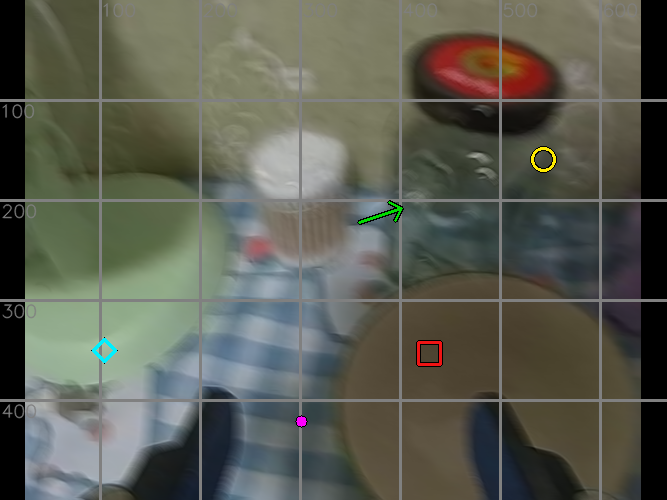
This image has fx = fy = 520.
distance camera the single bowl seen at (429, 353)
23 centimeters
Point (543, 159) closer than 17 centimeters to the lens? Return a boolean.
false
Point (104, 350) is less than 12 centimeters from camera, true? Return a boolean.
false
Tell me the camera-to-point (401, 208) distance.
25 centimeters
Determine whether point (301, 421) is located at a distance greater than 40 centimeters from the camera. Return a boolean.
false
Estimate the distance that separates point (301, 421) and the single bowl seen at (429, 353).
8 centimeters
